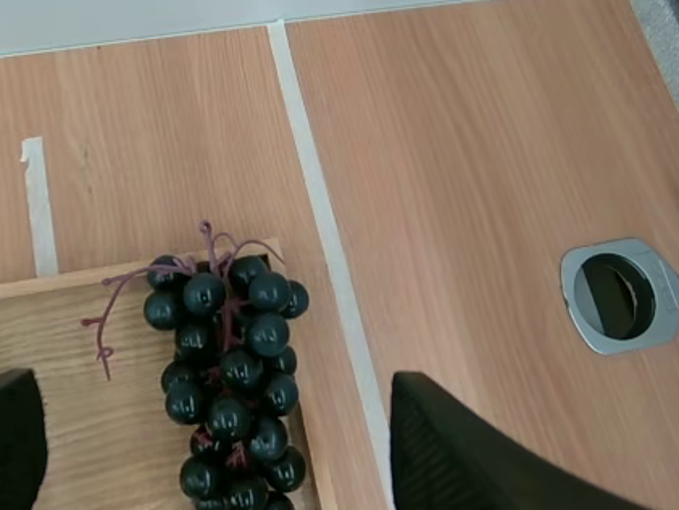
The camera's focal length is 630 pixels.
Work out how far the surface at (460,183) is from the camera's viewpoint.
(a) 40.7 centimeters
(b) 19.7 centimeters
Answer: a
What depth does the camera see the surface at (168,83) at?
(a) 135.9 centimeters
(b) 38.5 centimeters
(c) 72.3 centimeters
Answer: b
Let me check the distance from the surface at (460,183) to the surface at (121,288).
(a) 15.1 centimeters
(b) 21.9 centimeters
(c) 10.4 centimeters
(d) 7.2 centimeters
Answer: b
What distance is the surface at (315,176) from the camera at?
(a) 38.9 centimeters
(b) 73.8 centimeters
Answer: a
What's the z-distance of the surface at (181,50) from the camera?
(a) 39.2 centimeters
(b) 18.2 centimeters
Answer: a
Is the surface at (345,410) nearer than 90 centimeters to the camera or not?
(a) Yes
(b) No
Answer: a
